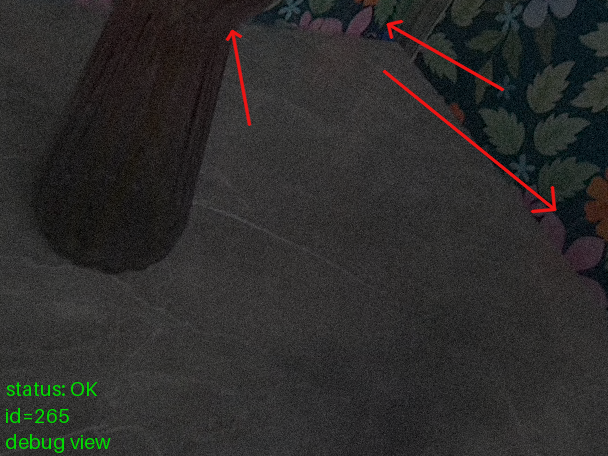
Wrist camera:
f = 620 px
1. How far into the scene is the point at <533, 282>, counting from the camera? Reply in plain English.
Approximately 0.678 metres.
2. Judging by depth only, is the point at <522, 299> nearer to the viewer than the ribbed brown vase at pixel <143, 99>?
No.
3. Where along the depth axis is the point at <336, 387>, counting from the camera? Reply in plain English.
Its depth is about 0.455 metres.
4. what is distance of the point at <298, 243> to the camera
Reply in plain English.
That's 0.534 metres.
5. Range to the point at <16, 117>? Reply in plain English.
The depth is 0.471 metres.
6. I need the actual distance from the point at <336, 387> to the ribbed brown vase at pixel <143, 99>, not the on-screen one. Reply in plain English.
Looks like 0.236 metres.
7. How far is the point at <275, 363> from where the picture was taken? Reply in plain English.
Looks like 0.443 metres.
